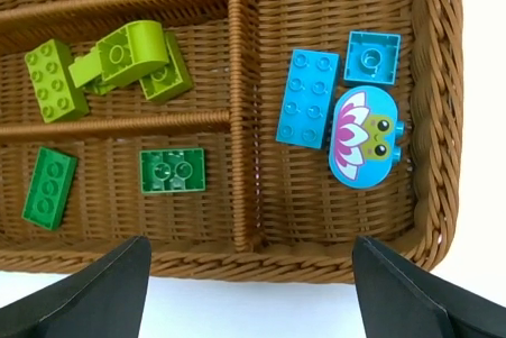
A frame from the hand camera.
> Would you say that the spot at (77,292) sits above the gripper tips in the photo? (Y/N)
N
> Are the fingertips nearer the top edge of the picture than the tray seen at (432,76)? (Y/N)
N
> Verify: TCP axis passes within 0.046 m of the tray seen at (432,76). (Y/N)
N
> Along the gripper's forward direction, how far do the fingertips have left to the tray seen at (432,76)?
0.123 m
